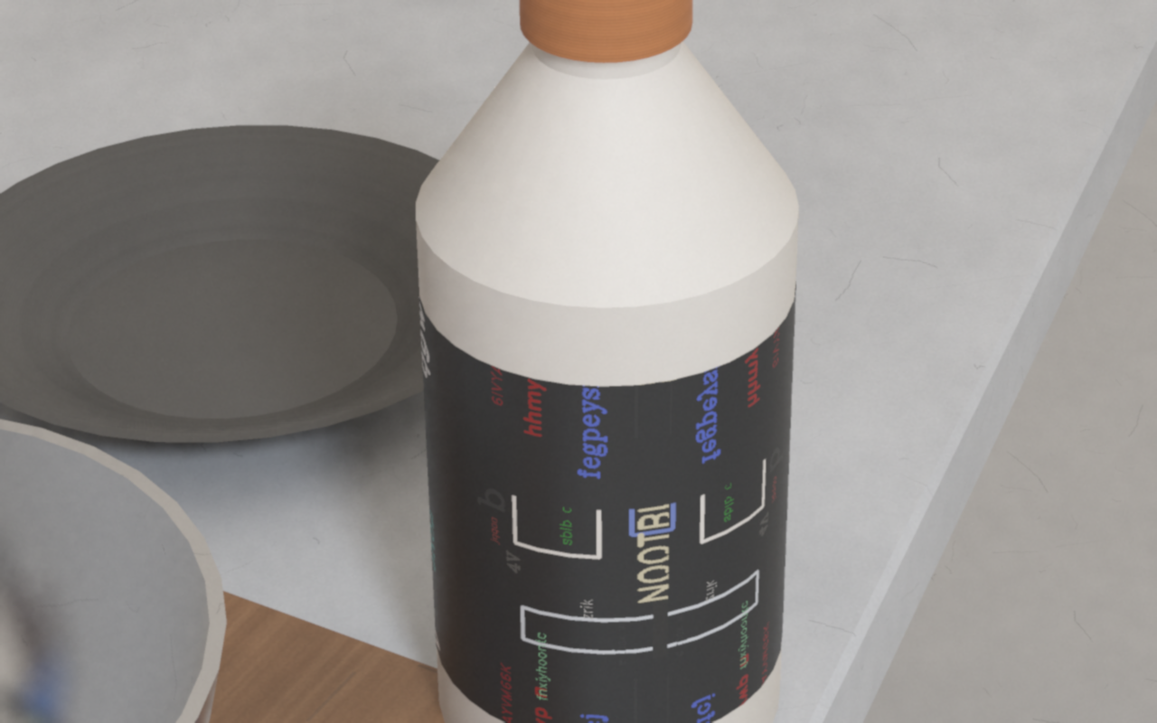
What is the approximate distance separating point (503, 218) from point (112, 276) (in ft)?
0.769

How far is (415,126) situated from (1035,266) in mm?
175

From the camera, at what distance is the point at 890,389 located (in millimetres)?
664

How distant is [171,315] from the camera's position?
68.5 centimetres

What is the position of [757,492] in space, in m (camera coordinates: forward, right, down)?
(0.522, 0.033, 0.024)

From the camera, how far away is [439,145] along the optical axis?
762 mm

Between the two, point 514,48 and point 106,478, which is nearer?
point 106,478

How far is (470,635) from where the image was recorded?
53.9 cm

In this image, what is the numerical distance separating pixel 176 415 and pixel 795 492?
143mm

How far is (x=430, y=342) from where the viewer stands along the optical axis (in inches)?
20.23

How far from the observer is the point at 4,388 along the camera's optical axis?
63.5 centimetres

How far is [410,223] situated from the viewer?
2.314ft

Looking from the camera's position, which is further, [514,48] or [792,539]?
[514,48]

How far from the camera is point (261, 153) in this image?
2.383ft

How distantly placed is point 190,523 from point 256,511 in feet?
0.321

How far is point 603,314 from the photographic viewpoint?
485 mm

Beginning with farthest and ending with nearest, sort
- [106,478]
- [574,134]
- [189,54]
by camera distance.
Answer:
[189,54] > [106,478] > [574,134]

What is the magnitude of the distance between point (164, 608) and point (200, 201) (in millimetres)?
205

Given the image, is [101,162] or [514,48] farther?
[514,48]

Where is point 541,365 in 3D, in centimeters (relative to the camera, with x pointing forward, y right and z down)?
(49.3, -0.6, 0.1)

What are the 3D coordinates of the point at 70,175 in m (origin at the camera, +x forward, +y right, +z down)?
(0.714, -0.128, -0.047)

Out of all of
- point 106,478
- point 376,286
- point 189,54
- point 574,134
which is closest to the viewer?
point 574,134

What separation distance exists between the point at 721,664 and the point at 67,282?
23.1cm
